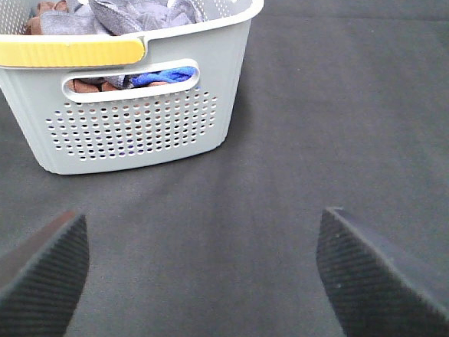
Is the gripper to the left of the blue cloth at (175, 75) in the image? no
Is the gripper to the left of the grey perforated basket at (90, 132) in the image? no
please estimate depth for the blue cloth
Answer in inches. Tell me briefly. The blue cloth sits about 18.3 inches away.
